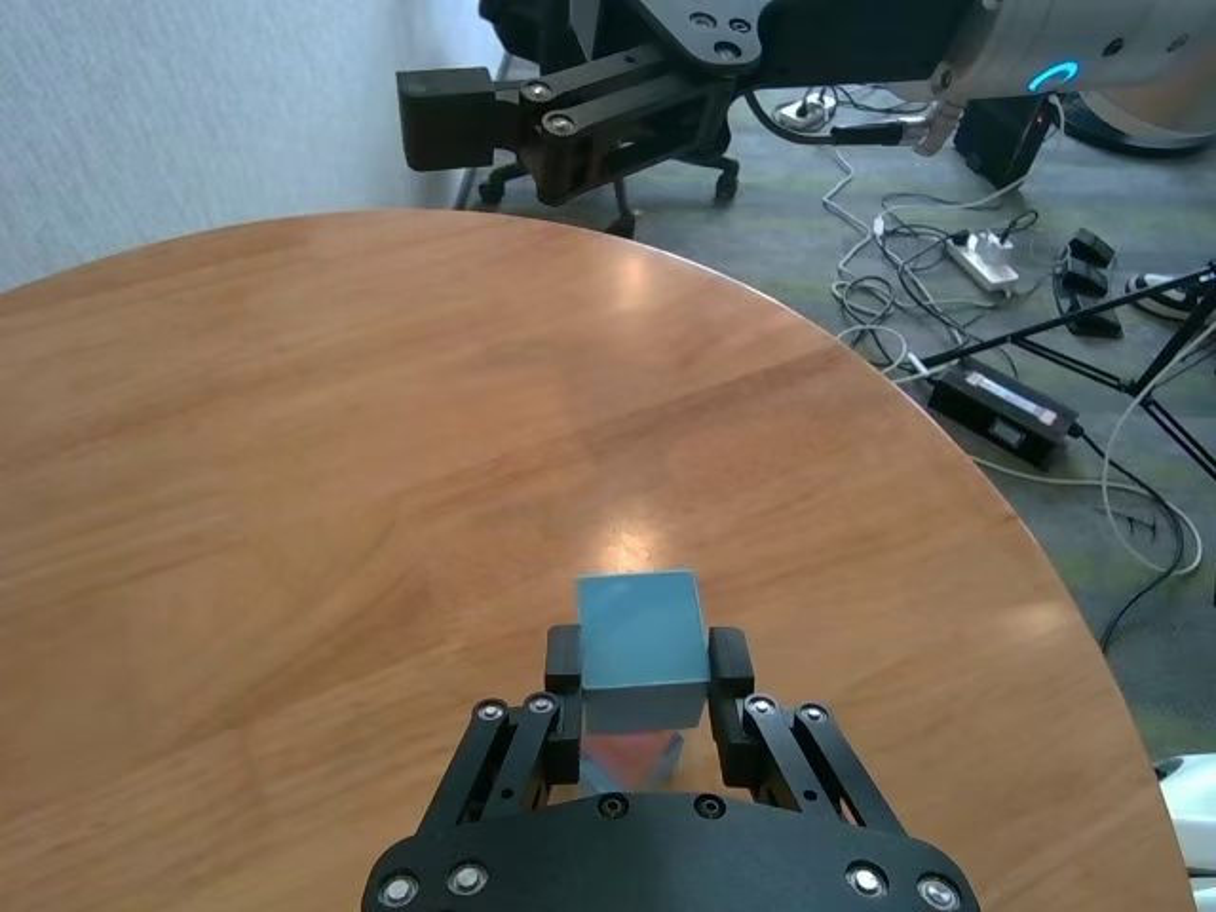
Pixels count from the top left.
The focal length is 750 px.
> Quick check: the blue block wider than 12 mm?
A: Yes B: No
A
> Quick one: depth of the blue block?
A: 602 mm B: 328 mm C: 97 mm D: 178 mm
D
